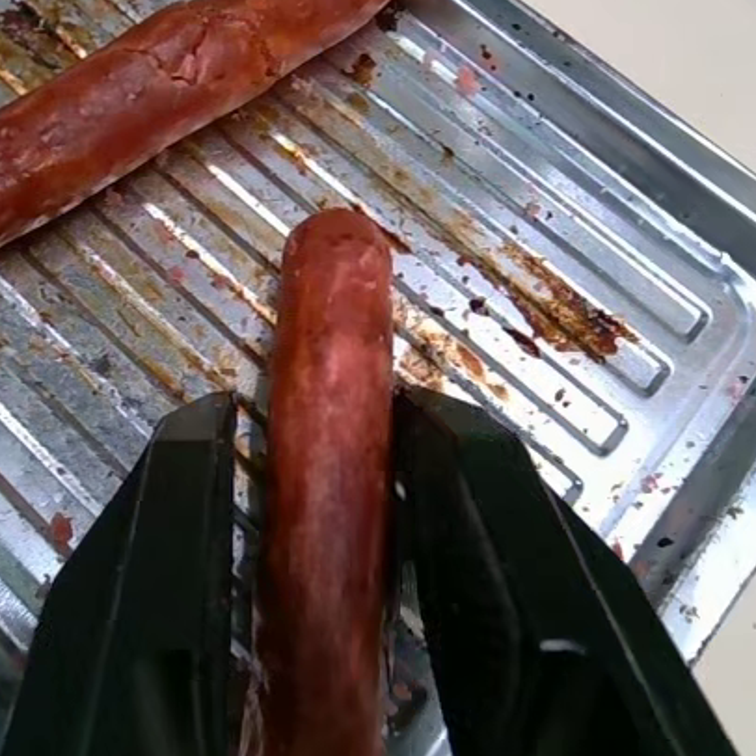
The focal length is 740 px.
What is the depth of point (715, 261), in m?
0.134
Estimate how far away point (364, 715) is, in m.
0.078
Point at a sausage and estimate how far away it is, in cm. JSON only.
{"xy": [13, 170], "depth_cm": 10.4}
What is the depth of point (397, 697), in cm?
9.7
